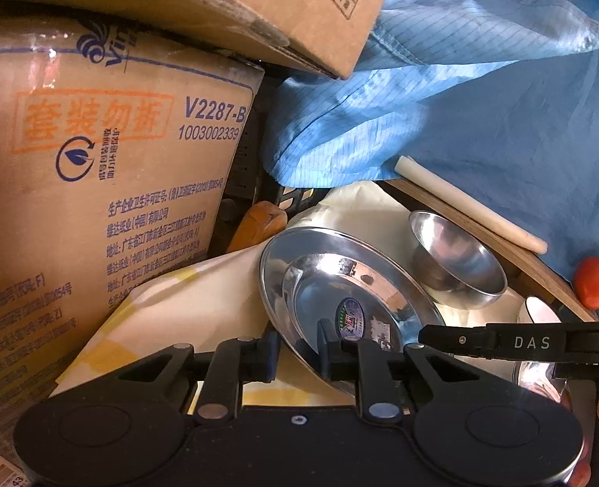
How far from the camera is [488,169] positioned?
0.30 metres

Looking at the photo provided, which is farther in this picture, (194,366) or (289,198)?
(289,198)

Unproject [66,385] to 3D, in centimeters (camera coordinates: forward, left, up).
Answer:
(8.5, 10.1, -6.0)

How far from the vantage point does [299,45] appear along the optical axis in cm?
8.6

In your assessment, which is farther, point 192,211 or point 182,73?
point 192,211

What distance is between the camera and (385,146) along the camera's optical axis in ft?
0.90

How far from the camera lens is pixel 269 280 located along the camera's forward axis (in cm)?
16.7

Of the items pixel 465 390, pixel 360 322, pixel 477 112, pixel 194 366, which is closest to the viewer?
pixel 465 390

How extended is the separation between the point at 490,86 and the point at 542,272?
0.23m

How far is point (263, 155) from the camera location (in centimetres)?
20.9

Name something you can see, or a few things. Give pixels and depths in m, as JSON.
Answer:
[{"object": "steel plate", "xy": [334, 295], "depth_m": 0.205}, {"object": "printed carton", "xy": [100, 175], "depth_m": 0.088}, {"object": "cream cloth", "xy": [171, 311], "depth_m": 0.125}, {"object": "steel bowl", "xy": [457, 261], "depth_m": 0.280}]

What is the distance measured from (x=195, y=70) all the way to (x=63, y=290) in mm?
107

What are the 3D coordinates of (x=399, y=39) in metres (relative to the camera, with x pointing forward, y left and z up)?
(0.128, -0.056, 0.115)

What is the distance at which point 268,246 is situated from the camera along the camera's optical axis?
18.4 centimetres

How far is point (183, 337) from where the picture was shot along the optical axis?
12.1 cm

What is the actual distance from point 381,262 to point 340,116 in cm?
11.7

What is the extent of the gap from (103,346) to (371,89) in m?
0.21

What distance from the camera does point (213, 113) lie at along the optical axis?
130mm
